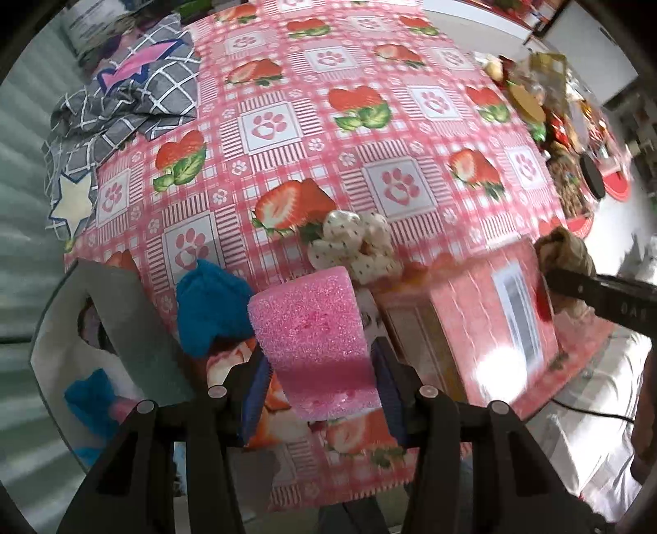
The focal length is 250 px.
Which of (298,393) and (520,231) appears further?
(520,231)

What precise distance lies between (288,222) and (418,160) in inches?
6.80

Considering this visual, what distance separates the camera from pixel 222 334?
0.201 metres

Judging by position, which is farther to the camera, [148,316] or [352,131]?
[352,131]

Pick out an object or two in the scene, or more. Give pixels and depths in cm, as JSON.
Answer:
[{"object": "pink sponge", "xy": [312, 341], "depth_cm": 9.9}, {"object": "blue cloth", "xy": [210, 308], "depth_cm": 19.5}]

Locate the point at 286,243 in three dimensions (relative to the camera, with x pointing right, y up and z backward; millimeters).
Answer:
(-36, 37, -251)

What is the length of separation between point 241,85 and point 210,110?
0.060m

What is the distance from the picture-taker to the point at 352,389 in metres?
0.105

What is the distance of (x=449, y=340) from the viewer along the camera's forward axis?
99 mm

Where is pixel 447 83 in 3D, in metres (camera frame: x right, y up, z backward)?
(0.206, 0.323, -0.281)

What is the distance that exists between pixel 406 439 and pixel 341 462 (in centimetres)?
22.1

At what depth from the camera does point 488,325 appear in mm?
98

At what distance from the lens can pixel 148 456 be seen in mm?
43

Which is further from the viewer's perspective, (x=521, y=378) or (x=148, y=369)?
(x=148, y=369)

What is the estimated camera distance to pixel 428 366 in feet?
0.435

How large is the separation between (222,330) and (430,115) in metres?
0.366

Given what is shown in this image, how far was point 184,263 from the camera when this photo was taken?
0.247m

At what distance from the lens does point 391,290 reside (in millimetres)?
189
